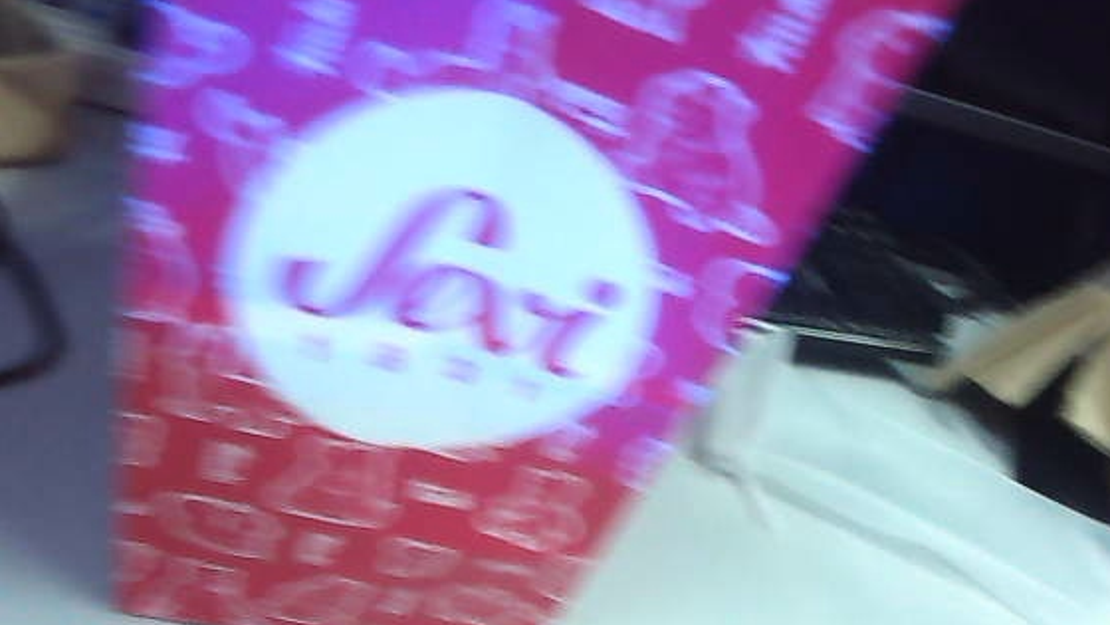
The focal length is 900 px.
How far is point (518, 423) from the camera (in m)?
0.205
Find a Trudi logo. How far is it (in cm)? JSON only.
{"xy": [441, 284], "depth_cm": 17.8}
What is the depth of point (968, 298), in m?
0.717
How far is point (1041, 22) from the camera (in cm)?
54.9
